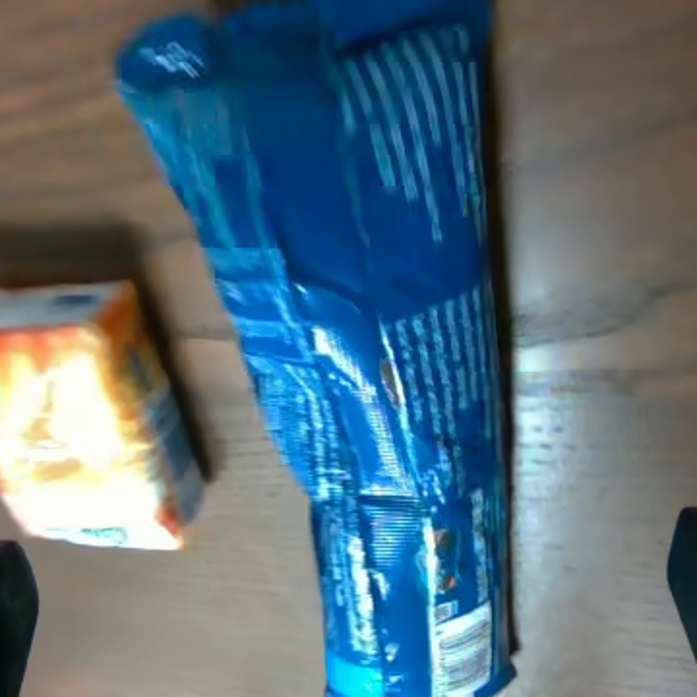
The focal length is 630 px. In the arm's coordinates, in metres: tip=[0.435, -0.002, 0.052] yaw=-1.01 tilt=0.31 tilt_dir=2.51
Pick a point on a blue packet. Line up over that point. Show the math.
Blue packet: pixel (303, 99)
Spot straight below the gripper: (380, 446)
Error right in the picture ≈ -0.016 m
Error up in the picture ≈ 0.062 m
Picture right, in the arm's axes = (cos(yaw), sin(yaw)) = (cos(-1.01), sin(-1.01)) = (0.532, -0.847)
Picture up, in the arm's axes = (-sin(yaw), cos(yaw)) = (0.847, 0.532)
Move = error right · picture right + error up · picture up = -0.016 · (0.532, -0.847) + 0.062 · (0.847, 0.532) = (0.044, 0.047) m
Goal = tip + move = (0.435, -0.002) + (0.044, 0.047) = (0.479, 0.045) m
Distance to move = √(0.044² + 0.047²) = 0.064 m
Lined up before the move (within 0.02 m)? 0.064 ≥ 0.02, so no
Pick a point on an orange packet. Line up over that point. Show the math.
Orange packet: pixel (39, 359)
Spot straight below the gripper: (380, 446)
Error right in the picture ≈ -0.084 m
Error up in the picture ≈ 0.000 m
Picture right, in the arm's axes = (cos(yaw), sin(yaw)) = (cos(-1.01), sin(-1.01)) = (0.532, -0.847)
Picture up, in the arm's axes = (-sin(yaw), cos(yaw)) = (0.847, 0.532)
Move = error right · picture right + error up · picture up = -0.084 · (0.532, -0.847) + 0.000 · (0.847, 0.532) = (-0.045, 0.071) m
Goal = tip + move = (0.435, -0.002) + (-0.045, 0.071) = (0.390, 0.069) m
Distance to move = √((-0.045)² + 0.071²) = 0.084 m
Lined up before the move (within 0.02 m)? 0.084 ≥ 0.02, so no
